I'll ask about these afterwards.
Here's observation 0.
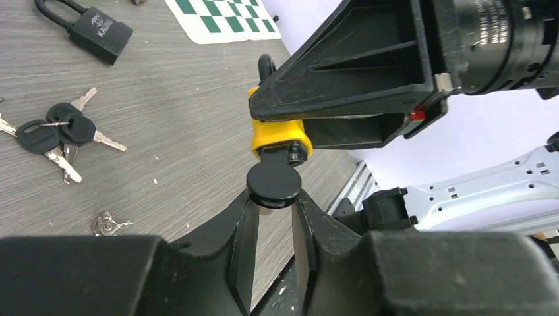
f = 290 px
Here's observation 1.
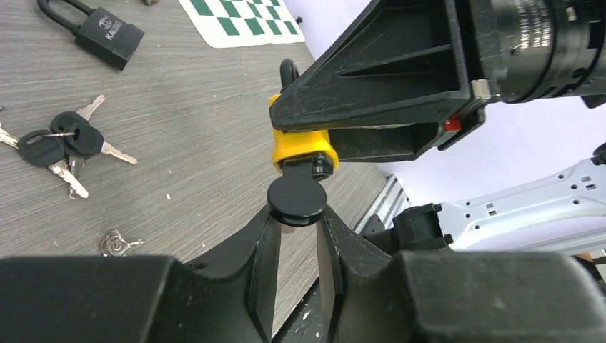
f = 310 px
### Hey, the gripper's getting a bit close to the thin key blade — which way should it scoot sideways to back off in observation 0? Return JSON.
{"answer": "right"}

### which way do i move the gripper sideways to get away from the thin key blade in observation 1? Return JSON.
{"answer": "right"}

